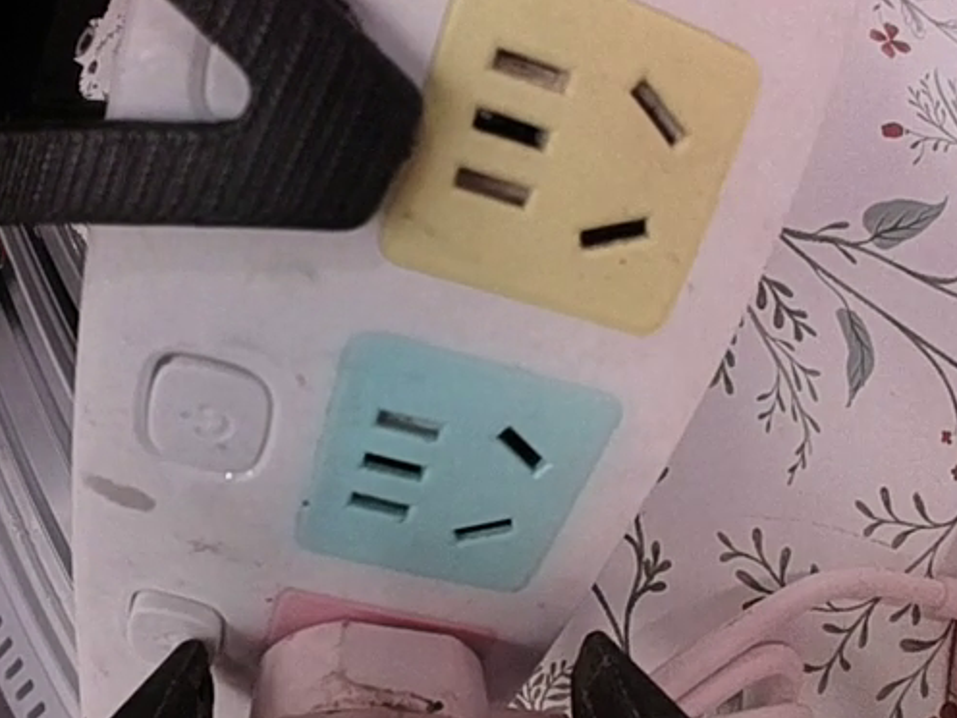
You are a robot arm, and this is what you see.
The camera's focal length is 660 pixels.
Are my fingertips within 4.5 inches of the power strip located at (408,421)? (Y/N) Y.
